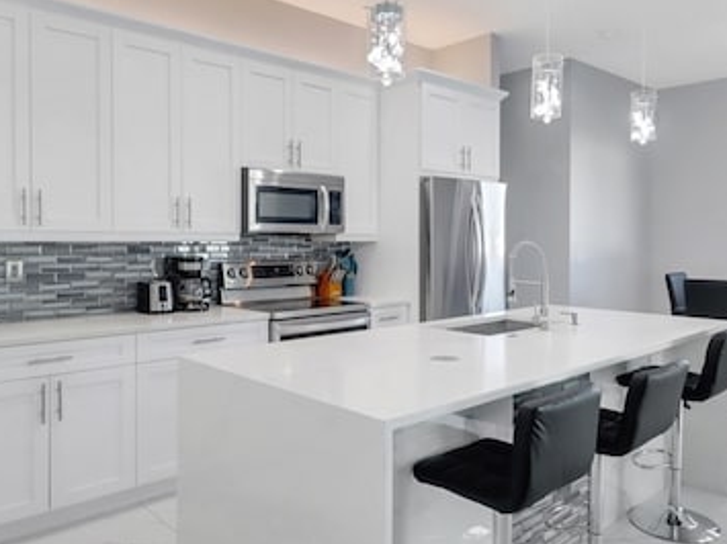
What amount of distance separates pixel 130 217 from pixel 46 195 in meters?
0.43

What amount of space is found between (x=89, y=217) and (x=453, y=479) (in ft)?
8.02

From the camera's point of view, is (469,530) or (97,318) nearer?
(469,530)

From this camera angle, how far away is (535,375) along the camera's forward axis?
1.91 metres

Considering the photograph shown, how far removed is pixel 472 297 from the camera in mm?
4632

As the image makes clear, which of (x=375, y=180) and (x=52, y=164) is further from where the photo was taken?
(x=375, y=180)

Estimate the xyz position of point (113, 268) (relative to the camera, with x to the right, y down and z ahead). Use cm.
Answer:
(-147, -2, 371)

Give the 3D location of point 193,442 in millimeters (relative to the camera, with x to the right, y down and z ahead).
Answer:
(-574, 579, 2128)

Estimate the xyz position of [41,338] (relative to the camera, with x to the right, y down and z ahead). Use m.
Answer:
(-1.43, 0.30, 2.82)

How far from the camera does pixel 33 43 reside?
3072 millimetres

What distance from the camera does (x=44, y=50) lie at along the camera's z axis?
10.2 ft

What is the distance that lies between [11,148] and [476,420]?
2516mm

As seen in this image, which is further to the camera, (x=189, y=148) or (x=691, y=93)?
(x=691, y=93)

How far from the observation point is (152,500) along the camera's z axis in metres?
3.26

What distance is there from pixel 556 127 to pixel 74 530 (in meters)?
4.87

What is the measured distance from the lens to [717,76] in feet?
20.7

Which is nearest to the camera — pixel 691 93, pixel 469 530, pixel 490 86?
pixel 469 530

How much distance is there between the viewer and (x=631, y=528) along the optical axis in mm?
2840

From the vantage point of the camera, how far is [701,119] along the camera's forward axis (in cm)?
652

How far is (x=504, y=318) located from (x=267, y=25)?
2757mm

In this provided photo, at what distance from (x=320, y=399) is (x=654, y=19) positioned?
4487 mm

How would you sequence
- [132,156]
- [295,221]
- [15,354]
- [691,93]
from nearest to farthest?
[15,354]
[132,156]
[295,221]
[691,93]

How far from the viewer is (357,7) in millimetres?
4603
